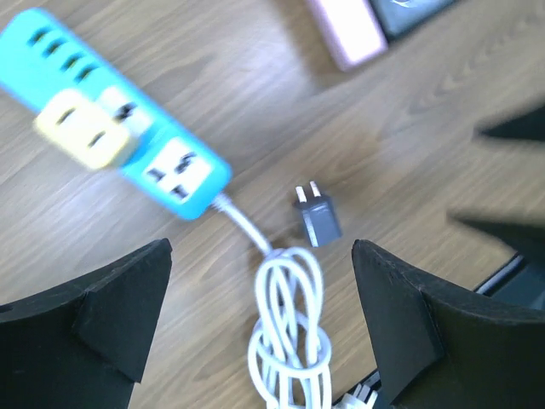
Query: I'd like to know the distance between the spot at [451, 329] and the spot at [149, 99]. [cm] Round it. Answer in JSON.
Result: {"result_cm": 24}
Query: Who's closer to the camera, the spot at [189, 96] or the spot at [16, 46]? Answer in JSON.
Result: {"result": "spot at [16, 46]"}
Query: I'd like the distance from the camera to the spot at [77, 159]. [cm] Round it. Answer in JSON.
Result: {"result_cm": 24}
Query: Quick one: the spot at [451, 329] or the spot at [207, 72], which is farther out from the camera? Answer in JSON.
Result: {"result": "spot at [207, 72]"}
